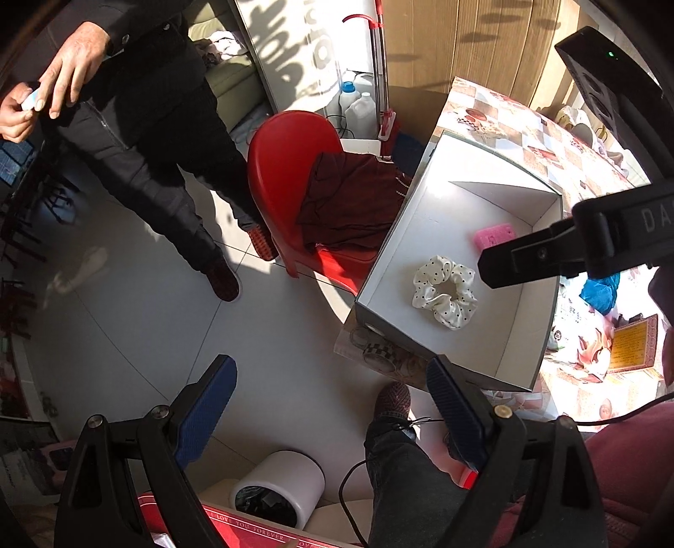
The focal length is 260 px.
the pink sponge at (493, 236) → the red chair at (287, 169) length (millimetres): 471
measured depth of the white round bin at (278, 489) (millimetres): 485
the red chair at (287, 169) distance from lens (millimetres): 567
farther of the pink sponge at (493, 236) and the dark red cloth at (350, 207): dark red cloth
the spot at (353, 317) depth estimate (millimetres): 318
the cream polka-dot scrunchie at (445, 291) distance from the spot at (148, 401) (millimetres): 1241
the spot at (288, 420) behind the cream polka-dot scrunchie at (445, 291) (depth) (millimetres): 495
viewer distance to the spot at (267, 262) (millimetres): 1001
